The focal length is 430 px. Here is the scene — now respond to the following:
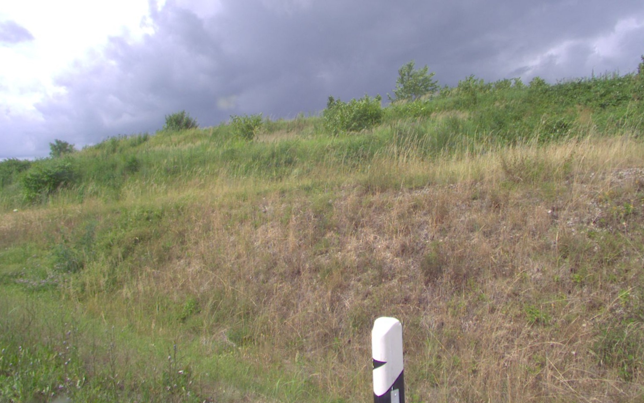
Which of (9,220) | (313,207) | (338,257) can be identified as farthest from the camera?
(9,220)

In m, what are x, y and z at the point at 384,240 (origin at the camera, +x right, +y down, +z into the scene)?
(0.97, 0.57, 6.62)

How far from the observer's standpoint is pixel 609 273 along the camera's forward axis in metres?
4.66

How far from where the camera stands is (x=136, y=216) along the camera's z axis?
10294 mm

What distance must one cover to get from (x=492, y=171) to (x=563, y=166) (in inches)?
47.4

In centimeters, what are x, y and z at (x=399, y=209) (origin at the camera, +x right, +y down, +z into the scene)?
(122, 13, 681)

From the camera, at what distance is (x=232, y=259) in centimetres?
766

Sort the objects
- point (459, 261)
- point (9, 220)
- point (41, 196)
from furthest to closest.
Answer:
1. point (41, 196)
2. point (9, 220)
3. point (459, 261)

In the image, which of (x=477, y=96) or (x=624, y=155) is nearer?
(x=624, y=155)

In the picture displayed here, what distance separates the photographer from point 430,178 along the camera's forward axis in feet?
25.7

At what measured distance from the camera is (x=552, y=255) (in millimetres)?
5136

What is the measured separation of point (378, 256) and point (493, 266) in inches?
64.2

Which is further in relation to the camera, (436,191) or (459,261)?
(436,191)

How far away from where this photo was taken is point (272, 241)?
299 inches

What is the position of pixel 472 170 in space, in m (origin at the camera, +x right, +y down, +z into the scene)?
(2.82, -0.56, 8.06)

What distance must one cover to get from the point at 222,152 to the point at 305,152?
491 cm

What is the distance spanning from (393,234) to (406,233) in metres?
0.20

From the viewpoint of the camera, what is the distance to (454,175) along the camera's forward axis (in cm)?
792

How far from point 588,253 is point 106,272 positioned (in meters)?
7.87

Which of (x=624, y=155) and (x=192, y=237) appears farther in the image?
(x=192, y=237)

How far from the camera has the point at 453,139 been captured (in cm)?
1454

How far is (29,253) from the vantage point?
10352 mm

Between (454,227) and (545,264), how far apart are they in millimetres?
1422
